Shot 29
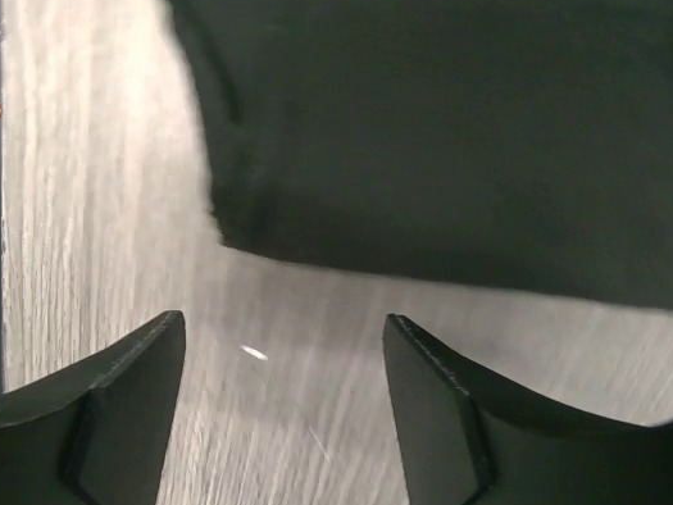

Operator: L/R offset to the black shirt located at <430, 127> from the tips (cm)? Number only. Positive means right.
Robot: +4.2
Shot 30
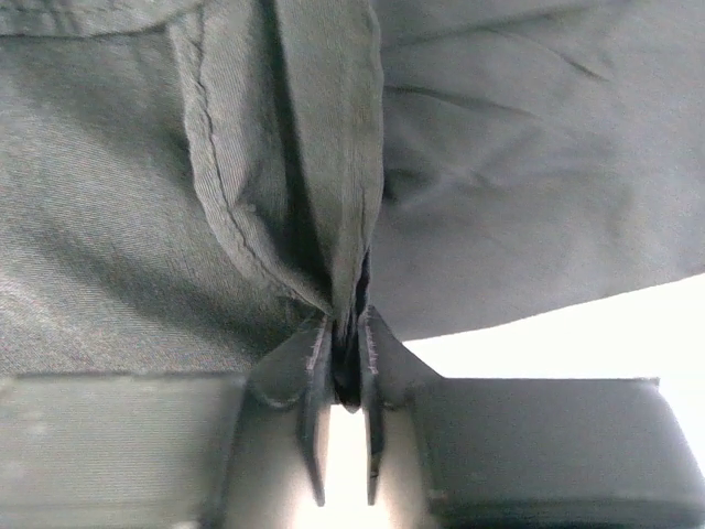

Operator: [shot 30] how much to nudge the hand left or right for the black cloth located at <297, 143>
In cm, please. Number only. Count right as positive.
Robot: -1.6
